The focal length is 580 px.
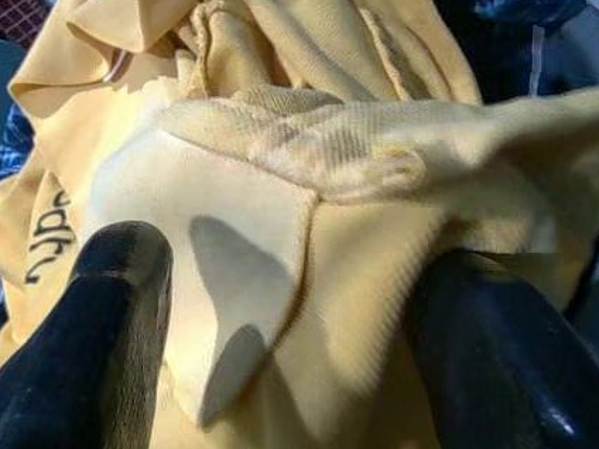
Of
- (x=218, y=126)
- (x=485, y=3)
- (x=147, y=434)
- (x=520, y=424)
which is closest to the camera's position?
(x=520, y=424)

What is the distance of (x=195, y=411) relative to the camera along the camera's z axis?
0.12 m

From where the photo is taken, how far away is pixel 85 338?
6.5cm

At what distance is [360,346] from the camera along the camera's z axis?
0.10m

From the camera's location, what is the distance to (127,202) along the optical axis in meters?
0.14

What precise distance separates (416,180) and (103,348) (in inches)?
1.96

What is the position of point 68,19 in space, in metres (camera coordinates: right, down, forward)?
(-0.104, -0.092, 0.247)

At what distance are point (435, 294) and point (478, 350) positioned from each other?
0.053 feet

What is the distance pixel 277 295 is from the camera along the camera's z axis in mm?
104

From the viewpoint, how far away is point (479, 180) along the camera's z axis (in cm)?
9.1

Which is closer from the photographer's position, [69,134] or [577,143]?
[577,143]

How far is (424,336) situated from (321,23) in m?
0.11

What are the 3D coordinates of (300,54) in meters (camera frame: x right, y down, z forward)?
(0.000, -0.050, 0.168)

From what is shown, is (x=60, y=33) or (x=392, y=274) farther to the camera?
(x=60, y=33)

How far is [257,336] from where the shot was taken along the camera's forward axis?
0.11m

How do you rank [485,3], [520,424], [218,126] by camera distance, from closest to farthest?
[520,424], [218,126], [485,3]

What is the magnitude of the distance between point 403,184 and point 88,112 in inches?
8.14

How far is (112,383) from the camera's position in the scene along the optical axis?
64mm

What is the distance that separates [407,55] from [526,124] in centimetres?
9.0

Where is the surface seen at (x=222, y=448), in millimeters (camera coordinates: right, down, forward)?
(-16, 47, 118)

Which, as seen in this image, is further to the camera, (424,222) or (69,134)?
(69,134)

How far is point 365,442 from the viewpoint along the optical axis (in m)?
0.11
